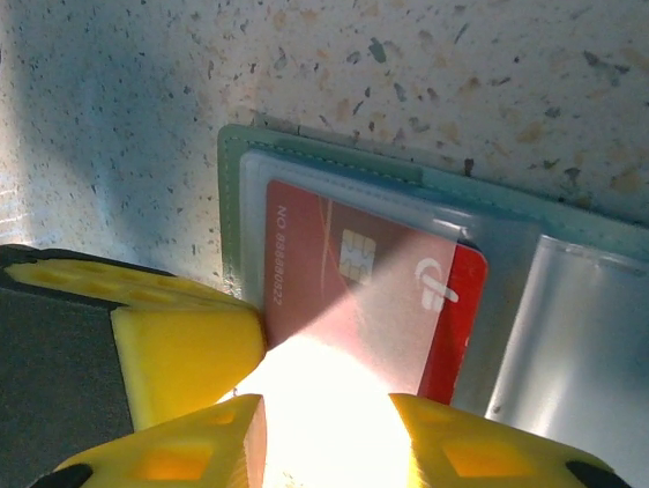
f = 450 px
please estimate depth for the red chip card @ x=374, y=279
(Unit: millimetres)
Maybe 95 mm.
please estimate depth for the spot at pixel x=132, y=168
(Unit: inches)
Maybe 6.7 in.
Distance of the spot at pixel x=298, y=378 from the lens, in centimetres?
It's about 12.4 cm away.
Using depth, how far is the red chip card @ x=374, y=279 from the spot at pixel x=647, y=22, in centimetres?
6.0 cm or so.
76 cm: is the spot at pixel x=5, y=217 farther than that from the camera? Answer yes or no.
no
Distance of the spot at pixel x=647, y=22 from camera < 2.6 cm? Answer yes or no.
no
